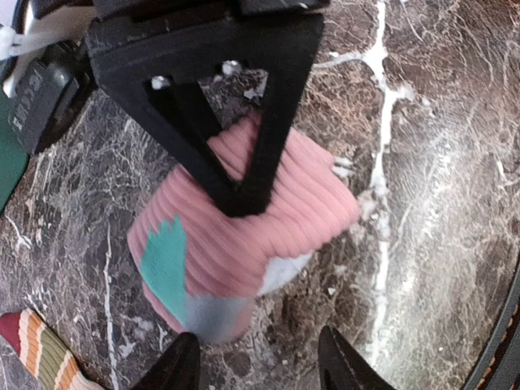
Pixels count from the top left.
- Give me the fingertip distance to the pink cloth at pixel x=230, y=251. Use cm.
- 3.6 cm
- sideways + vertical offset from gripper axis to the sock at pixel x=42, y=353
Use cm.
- left by 19.9 cm, down by 11.9 cm
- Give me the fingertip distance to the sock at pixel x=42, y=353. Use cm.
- 23.5 cm
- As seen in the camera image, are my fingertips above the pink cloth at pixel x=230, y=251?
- no
